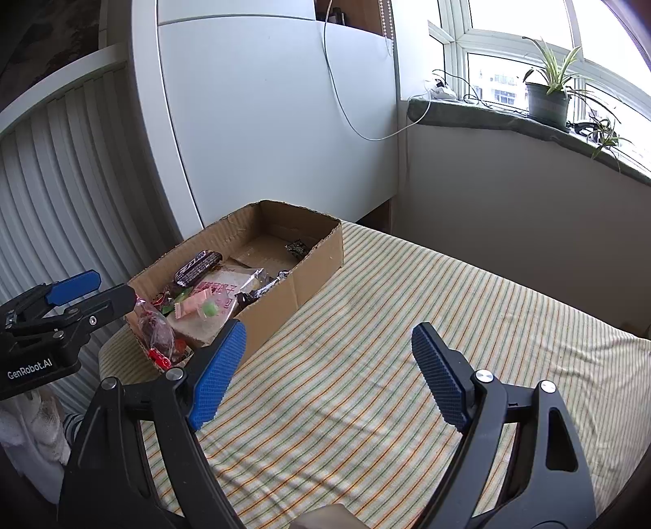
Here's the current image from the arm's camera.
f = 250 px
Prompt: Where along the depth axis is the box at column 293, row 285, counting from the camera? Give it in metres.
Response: Roughly 0.246 m.

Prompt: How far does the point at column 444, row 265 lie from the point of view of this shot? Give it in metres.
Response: Maybe 0.307 m.

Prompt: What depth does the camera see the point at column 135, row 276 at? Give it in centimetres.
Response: The camera is 24.9 cm from the point at column 135, row 276.

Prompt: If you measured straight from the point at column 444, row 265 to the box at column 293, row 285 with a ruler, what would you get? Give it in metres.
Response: Somewhere around 0.198 m.

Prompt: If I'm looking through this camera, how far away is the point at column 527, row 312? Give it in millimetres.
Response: 223 mm, roughly.

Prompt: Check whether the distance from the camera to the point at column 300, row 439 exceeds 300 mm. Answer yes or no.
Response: no

